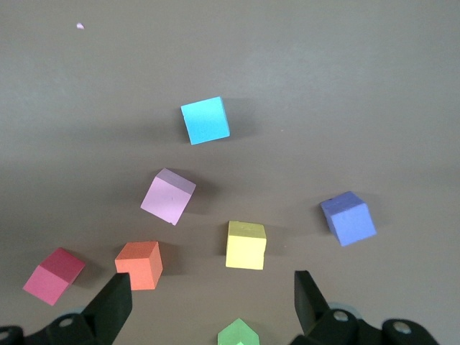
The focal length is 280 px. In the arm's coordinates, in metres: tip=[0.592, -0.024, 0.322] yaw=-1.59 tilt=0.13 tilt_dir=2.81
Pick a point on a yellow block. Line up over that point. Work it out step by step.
Yellow block: at (246, 241)
Spot straight below the gripper: (230, 162)
Gap right in the picture ≈ 0.026 m
Gap up in the picture ≈ -0.119 m
Picture right, in the arm's axes = (cos(yaw), sin(yaw)) = (cos(-1.59), sin(-1.59)) = (-0.019, -1.000)
Picture up, in the arm's axes = (-sin(yaw), cos(yaw)) = (1.000, -0.019)
Move = gap right × picture right + gap up × picture up = 0.026 × (-0.019, -1.000) + (-0.119) × (1.000, -0.019) = (-0.119, -0.024) m
Target = tip + move = (0.592, -0.024) + (-0.119, -0.024) = (0.473, -0.048) m
Length of the move = √((-0.119)² + (-0.024)²) = 0.121 m
Lined up before moving (within 0.02 m)? 0.121 ≥ 0.02, so no
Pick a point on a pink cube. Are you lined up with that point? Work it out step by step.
Pink cube: at (169, 192)
Spot straight below the gripper: (230, 162)
Gap right in the picture ≈ -0.093 m
Gap up in the picture ≈ -0.034 m
Picture right, in the arm's axes = (cos(yaw), sin(yaw)) = (cos(-1.59), sin(-1.59)) = (-0.019, -1.000)
Picture up, in the arm's axes = (-sin(yaw), cos(yaw)) = (1.000, -0.019)
Move = gap right × picture right + gap up × picture up = -0.093 × (-0.019, -1.000) + (-0.034) × (1.000, -0.019) = (-0.032, 0.094) m
Target = tip + move = (0.592, -0.024) + (-0.032, 0.094) = (0.560, 0.070) m
Length of the move = √((-0.032)² + 0.094²) = 0.099 m
Lined up (within 0.02 m)? 0.099 ≥ 0.02, so no
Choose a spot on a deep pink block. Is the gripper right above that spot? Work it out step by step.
Deep pink block: at (53, 276)
Spot straight below the gripper: (230, 162)
Gap right in the picture ≈ -0.307 m
Gap up in the picture ≈ -0.184 m
Picture right, in the arm's axes = (cos(yaw), sin(yaw)) = (cos(-1.59), sin(-1.59)) = (-0.019, -1.000)
Picture up, in the arm's axes = (-sin(yaw), cos(yaw)) = (1.000, -0.019)
Move = gap right × picture right + gap up × picture up = -0.307 × (-0.019, -1.000) + (-0.184) × (1.000, -0.019) = (-0.178, 0.310) m
Target = tip + move = (0.592, -0.024) + (-0.178, 0.310) = (0.414, 0.286) m
Length of the move = √((-0.178)² + 0.310²) = 0.357 m
Lined up (within 0.02 m)? 0.357 ≥ 0.02, so no
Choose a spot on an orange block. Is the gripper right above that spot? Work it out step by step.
Orange block: at (139, 259)
Spot straight below the gripper: (230, 162)
Gap right in the picture ≈ -0.153 m
Gap up in the picture ≈ -0.151 m
Picture right, in the arm's axes = (cos(yaw), sin(yaw)) = (cos(-1.59), sin(-1.59)) = (-0.019, -1.000)
Picture up, in the arm's axes = (-sin(yaw), cos(yaw)) = (1.000, -0.019)
Move = gap right × picture right + gap up × picture up = -0.153 × (-0.019, -1.000) + (-0.151) × (1.000, -0.019) = (-0.148, 0.156) m
Target = tip + move = (0.592, -0.024) + (-0.148, 0.156) = (0.444, 0.132) m
Length of the move = √((-0.148)² + 0.156²) = 0.215 m
Lined up (within 0.02 m)? 0.215 ≥ 0.02, so no
